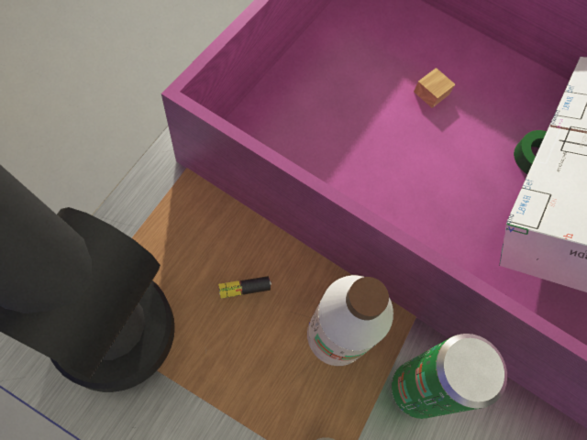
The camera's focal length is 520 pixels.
Question: In this image, which is closer: the battery at column 244, row 287 or the can at column 450, row 378?
Answer: the can

Question: Give the depth of the block at column 434, row 87 relative to the camera. Answer in inches.
Answer: about 24.6 inches

Question: Tell me if the bottle at column 349, row 320 is beyond 30 inches from the camera.
Answer: no

Question: Which one is less deep in the scene, the point at column 436, row 24 or the point at column 251, row 175?
Answer: the point at column 251, row 175

